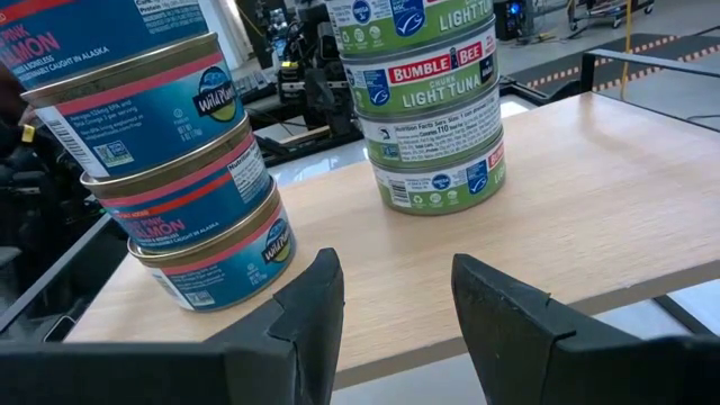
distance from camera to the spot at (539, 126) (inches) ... 11
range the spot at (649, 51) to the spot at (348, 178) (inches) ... 159
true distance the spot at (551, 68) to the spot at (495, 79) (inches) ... 153
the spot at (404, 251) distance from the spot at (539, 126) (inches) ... 6
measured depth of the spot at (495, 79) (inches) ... 8
